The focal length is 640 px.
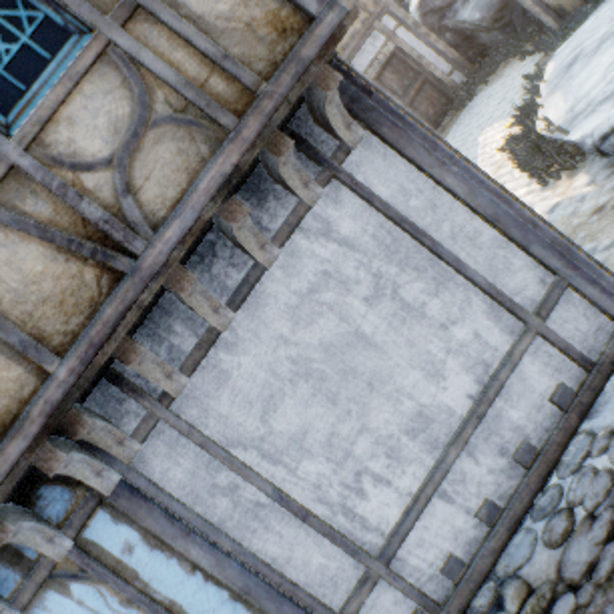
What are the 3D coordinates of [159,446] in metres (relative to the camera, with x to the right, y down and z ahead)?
(-0.96, 0.89, 4.08)

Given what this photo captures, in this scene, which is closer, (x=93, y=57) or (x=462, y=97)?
(x=93, y=57)

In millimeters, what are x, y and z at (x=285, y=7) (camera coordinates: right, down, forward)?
(-138, -1768, 3710)

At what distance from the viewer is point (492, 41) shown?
16.7 m

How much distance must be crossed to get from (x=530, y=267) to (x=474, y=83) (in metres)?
12.8

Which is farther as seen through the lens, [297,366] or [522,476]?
[522,476]

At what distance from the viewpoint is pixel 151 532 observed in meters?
4.07

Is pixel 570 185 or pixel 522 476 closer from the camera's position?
pixel 522 476

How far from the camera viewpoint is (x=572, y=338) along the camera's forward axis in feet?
16.3

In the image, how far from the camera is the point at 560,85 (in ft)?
36.9

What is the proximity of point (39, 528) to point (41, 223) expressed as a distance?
1.86 m

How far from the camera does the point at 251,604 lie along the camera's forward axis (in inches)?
168

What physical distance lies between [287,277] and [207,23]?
1.68 meters

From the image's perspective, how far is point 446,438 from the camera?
469 cm

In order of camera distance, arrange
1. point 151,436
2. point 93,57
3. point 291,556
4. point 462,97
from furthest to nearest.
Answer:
point 462,97 → point 291,556 → point 151,436 → point 93,57

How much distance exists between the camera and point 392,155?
4559 mm

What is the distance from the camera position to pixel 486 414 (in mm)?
4777

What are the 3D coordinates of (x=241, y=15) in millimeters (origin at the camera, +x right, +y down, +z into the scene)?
(-389, -1703, 3629)

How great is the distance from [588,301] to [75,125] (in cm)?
374

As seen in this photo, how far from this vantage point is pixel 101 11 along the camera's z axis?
338 cm

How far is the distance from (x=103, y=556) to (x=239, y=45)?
3237mm

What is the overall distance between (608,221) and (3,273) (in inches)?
283

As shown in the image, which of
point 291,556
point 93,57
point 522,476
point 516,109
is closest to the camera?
point 93,57
